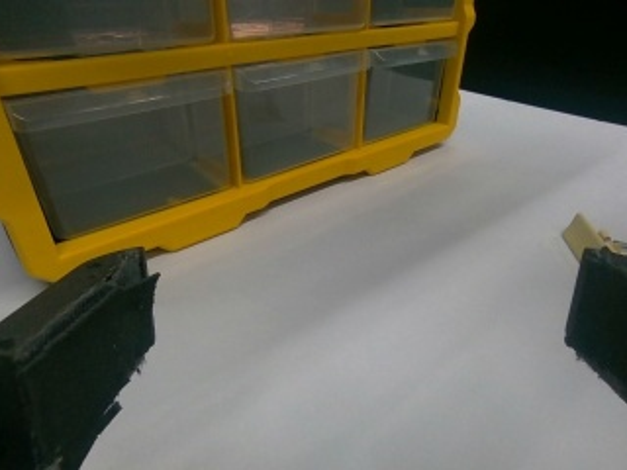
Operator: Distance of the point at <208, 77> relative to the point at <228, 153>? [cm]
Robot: ~5.5 cm
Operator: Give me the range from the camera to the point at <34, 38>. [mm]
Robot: ~195 mm
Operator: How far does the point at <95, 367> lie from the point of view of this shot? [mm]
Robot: ~72 mm
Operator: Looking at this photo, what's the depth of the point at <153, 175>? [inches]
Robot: ~10.4 in
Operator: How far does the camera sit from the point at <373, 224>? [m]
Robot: ~0.314 m
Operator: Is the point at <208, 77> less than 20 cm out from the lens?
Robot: No
